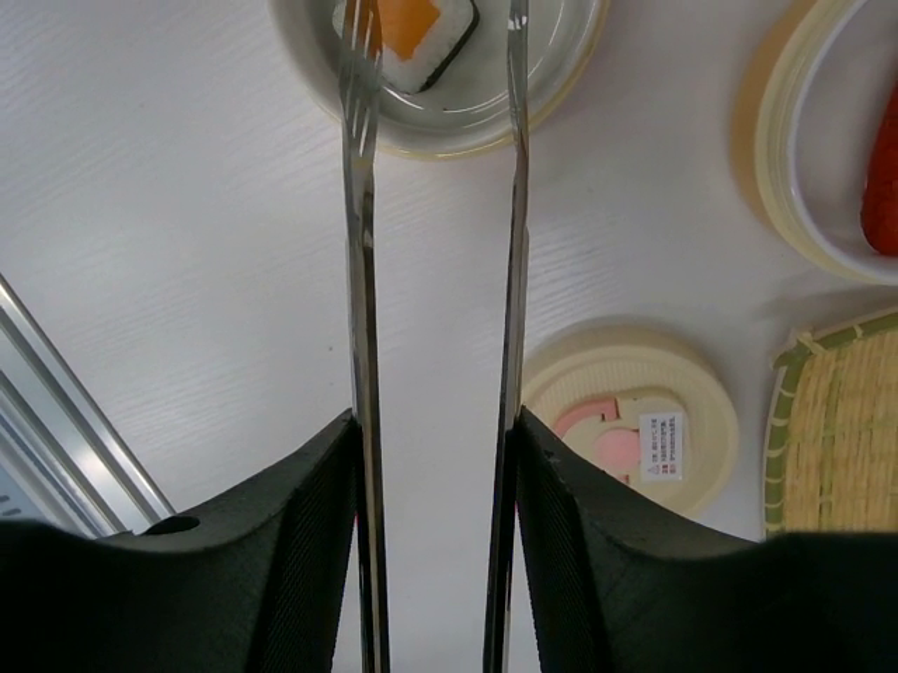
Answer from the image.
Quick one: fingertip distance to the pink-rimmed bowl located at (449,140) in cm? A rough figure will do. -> 10 cm
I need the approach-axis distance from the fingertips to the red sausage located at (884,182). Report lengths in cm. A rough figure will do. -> 8 cm
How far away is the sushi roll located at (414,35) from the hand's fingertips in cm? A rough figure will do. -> 13 cm
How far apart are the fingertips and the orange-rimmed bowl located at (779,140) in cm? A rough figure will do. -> 14 cm
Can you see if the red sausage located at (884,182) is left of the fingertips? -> no
